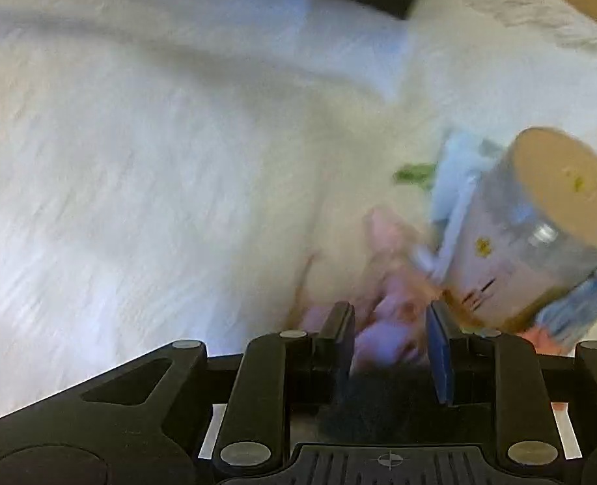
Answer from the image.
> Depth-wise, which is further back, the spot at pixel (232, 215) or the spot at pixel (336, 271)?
The spot at pixel (336, 271)
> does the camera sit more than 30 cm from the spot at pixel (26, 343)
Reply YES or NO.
NO
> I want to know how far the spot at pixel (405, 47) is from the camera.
31.0 cm
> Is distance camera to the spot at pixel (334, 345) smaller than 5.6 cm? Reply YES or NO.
NO
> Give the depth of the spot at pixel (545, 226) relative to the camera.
18.0 cm
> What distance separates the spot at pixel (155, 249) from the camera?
19.7 cm
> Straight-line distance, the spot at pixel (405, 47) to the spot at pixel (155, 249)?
22.0 cm
